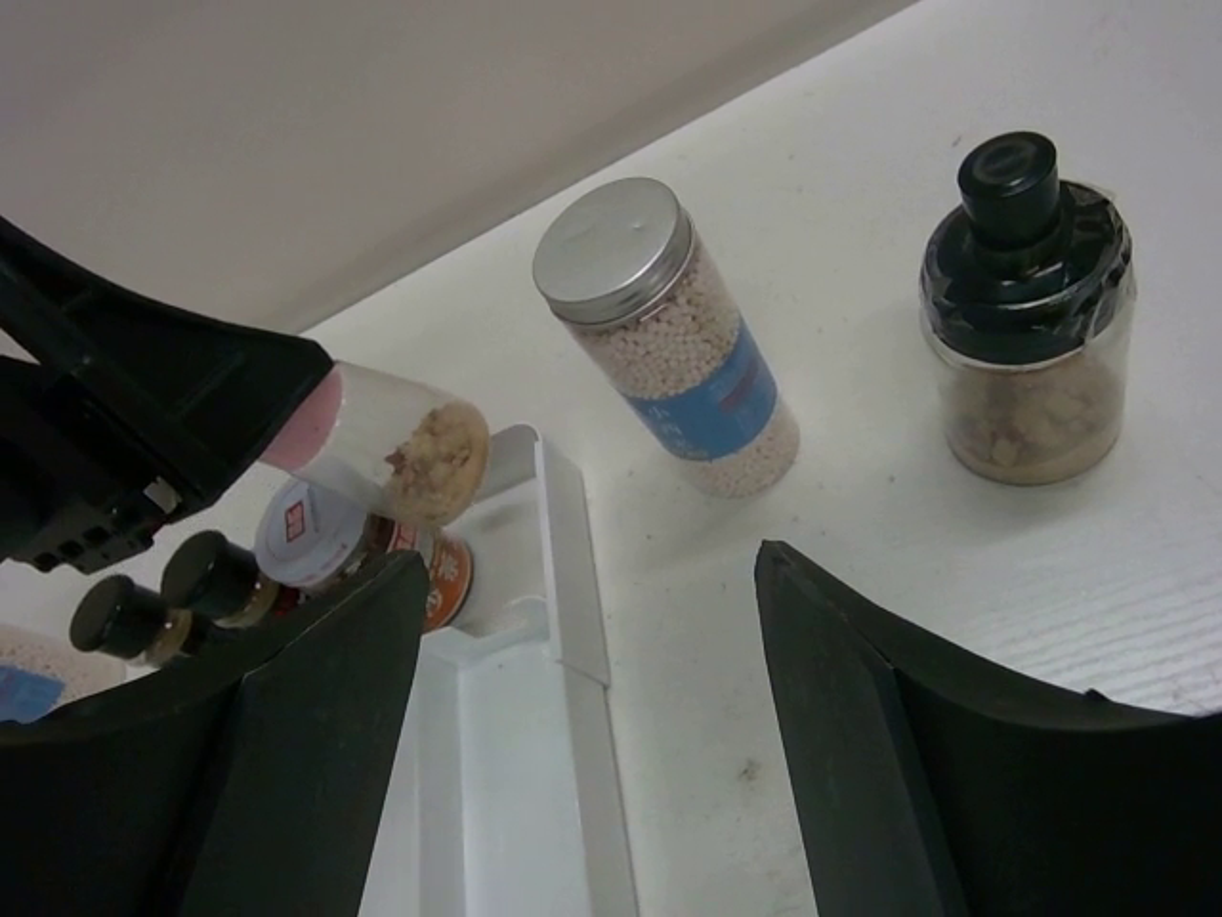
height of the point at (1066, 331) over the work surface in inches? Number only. 3.7
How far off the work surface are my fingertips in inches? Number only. 7.3
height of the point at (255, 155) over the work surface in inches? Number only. 5.0
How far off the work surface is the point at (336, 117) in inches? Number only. 4.7
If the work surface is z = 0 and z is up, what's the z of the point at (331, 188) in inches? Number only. 3.1
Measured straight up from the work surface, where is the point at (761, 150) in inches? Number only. 0.0
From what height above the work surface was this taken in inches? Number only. 12.0
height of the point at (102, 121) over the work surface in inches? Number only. 7.8
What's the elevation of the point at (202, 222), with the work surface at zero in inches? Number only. 4.3
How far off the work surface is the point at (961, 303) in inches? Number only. 4.3
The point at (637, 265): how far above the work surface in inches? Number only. 5.8
